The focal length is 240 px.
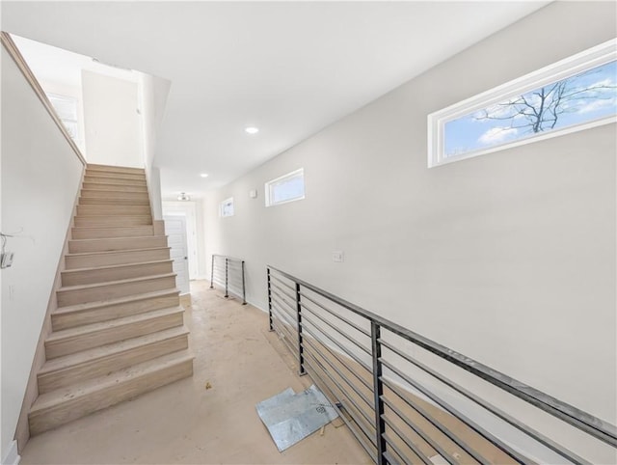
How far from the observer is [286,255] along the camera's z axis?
3461 mm

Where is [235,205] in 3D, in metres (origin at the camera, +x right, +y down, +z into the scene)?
(-1.51, -0.55, 5.08)

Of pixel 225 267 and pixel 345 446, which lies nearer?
pixel 345 446

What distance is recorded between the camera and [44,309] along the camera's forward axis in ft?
6.39

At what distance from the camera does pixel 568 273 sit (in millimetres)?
1217

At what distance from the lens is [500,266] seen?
1430 mm

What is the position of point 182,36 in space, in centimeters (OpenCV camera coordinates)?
(-69, -107, 133)

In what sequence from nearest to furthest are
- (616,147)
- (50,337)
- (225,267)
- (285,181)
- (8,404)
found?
(616,147)
(8,404)
(50,337)
(285,181)
(225,267)

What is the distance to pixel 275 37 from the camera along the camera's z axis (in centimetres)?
135

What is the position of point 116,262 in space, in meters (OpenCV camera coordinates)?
(-2.19, 0.35, 2.79)

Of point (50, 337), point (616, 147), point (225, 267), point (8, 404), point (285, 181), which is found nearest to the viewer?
point (616, 147)

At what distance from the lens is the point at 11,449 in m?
1.40

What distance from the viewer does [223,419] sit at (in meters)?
1.78

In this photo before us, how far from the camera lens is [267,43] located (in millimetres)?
1399

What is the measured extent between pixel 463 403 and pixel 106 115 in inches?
279

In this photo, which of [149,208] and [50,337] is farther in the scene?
[149,208]

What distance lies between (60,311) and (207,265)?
5.16 meters

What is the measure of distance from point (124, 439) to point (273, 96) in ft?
8.66

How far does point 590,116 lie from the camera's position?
45.7 inches

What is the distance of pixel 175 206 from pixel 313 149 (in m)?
5.72

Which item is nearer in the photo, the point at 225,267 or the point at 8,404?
the point at 8,404

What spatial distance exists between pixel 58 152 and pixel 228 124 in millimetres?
1780

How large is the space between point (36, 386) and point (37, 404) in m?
0.14
